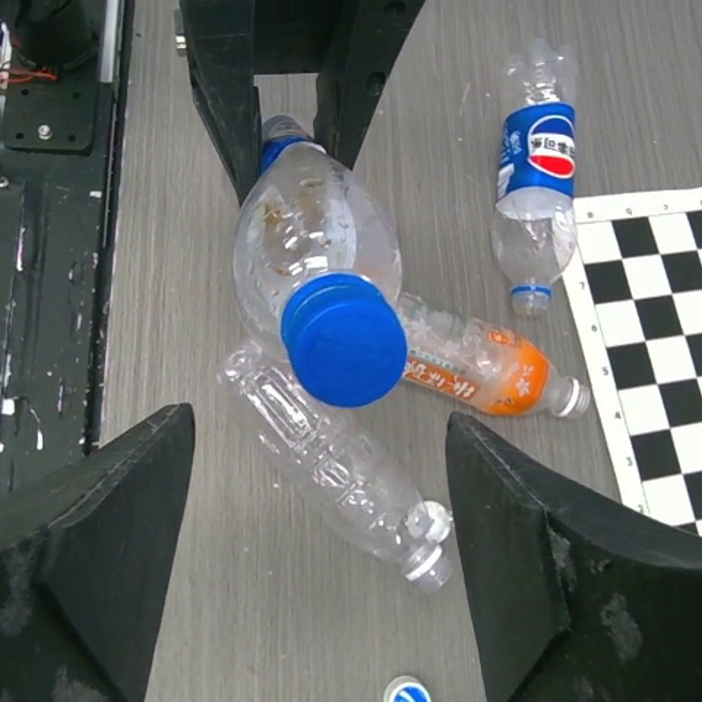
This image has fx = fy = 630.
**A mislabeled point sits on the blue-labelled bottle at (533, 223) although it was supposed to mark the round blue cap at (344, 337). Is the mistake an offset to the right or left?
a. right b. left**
a.

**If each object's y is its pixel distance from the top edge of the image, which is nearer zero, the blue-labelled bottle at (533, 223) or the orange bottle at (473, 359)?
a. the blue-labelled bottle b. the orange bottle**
a.

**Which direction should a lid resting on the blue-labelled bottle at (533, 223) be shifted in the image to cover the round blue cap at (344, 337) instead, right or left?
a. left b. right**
a.

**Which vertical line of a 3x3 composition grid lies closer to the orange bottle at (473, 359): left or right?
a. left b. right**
b.

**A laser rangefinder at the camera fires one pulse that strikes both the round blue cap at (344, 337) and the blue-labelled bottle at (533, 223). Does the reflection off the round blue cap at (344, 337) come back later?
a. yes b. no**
b.

